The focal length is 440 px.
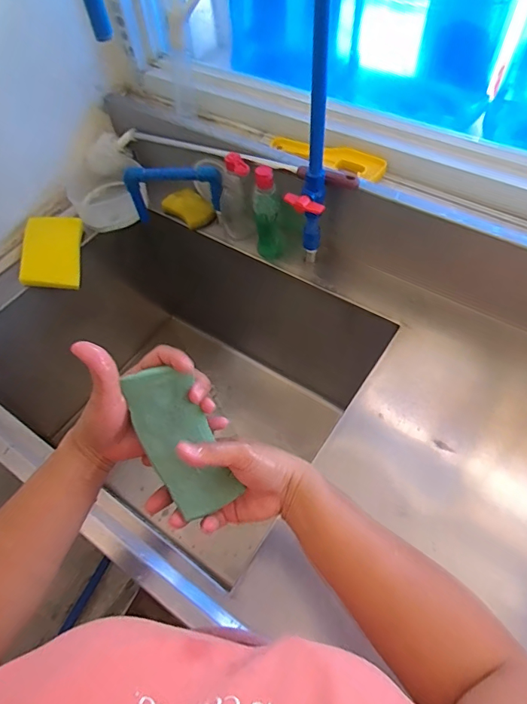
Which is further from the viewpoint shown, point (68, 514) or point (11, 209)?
point (11, 209)

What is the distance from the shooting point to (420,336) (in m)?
0.699

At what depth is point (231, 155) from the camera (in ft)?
2.349

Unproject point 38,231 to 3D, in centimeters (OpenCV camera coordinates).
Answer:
(-41.6, -22.2, 80.6)

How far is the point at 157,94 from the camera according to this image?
0.927 metres

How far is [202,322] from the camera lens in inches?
49.50

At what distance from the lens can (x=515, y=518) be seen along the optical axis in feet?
1.726

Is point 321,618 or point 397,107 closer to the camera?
point 321,618

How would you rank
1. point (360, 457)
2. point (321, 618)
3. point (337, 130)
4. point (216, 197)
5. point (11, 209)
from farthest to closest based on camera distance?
point (11, 209)
point (216, 197)
point (337, 130)
point (360, 457)
point (321, 618)

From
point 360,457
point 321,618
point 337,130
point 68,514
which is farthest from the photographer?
point 337,130

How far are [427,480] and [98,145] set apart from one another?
866 millimetres

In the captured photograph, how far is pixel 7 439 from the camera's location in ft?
1.988

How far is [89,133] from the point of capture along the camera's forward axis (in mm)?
906

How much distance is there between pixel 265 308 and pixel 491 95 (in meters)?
0.696

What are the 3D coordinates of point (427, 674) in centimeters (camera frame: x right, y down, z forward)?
(11.2, 22.0, 29.8)

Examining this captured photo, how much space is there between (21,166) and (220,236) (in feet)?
1.431

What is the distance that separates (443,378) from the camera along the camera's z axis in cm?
66.8

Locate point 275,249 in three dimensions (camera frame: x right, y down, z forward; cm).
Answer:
(2.3, -18.8, 79.7)

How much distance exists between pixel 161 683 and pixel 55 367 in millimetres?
840

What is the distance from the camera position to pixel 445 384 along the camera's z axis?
2.170 feet

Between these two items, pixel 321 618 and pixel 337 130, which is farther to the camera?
pixel 337 130

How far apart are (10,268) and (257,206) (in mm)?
482

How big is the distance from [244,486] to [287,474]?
0.043m
